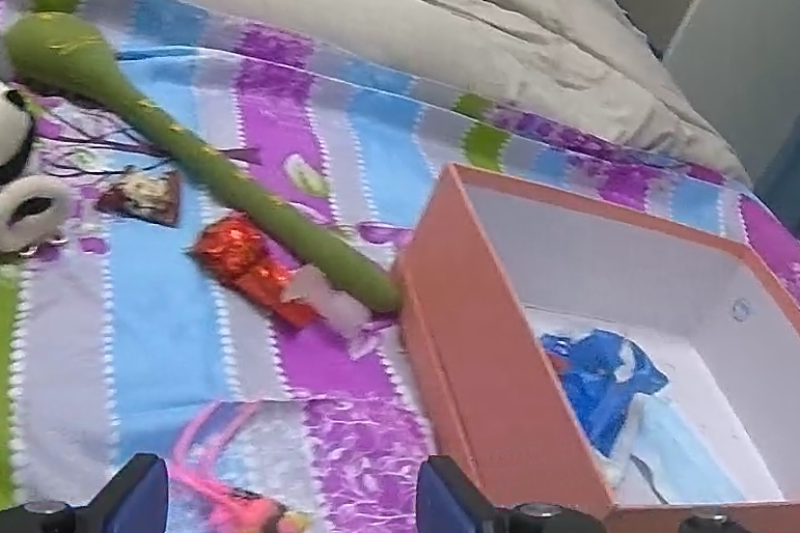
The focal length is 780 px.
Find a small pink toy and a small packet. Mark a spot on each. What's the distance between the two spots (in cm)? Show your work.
Small pink toy: at (245, 507), depth ≈ 39.4 cm
Small packet: at (146, 190), depth ≈ 58.0 cm
Gap in the image plane ≈ 20.8 cm
Depth gap = 58.0 - 39.4 = 18.6 cm
Total distance = sqrt(gap in the image plane^2 + depth gap^2) = sqrt(20.8^2 + 18.6^2) = 27.9 cm
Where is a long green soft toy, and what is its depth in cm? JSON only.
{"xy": [191, 139], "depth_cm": 63.8}
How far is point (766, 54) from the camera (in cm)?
201.9
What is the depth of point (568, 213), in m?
0.596
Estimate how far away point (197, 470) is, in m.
0.415
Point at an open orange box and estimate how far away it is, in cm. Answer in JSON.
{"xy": [503, 325], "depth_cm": 44.2}
